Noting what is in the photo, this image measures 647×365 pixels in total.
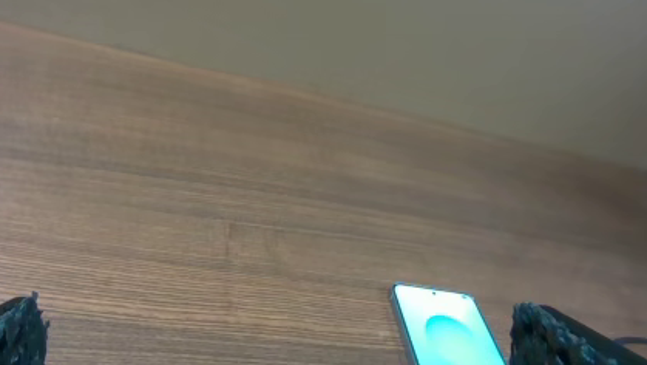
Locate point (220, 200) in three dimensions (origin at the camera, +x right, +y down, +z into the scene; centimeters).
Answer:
(-8.4, 1.4, 40.3)

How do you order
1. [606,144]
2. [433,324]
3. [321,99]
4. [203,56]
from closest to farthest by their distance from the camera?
[433,324]
[203,56]
[321,99]
[606,144]

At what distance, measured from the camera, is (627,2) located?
651 mm

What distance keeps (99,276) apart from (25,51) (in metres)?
0.32

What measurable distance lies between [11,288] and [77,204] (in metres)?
0.08

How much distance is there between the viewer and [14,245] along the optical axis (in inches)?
11.66

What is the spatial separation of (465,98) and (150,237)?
0.49m

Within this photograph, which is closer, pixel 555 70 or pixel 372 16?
pixel 372 16

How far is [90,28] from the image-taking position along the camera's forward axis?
1.785 feet

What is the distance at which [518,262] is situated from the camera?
0.48m

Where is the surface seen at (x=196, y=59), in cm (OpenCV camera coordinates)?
(-15.4, -14.9, 59.0)

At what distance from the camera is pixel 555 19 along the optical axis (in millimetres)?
647

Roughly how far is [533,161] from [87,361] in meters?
0.62

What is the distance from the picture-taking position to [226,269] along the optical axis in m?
0.34

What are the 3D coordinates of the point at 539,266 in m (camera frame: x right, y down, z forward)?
(0.200, 0.078, 0.486)

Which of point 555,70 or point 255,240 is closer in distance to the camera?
point 255,240

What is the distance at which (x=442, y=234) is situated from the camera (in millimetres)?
473

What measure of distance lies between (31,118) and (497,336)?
1.345ft

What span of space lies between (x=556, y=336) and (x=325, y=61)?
22.18 inches

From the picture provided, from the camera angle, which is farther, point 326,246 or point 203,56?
point 203,56

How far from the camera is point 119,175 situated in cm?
38.3

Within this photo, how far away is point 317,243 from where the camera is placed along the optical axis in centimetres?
40.0

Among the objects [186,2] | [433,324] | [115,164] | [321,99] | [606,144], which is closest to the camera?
[433,324]
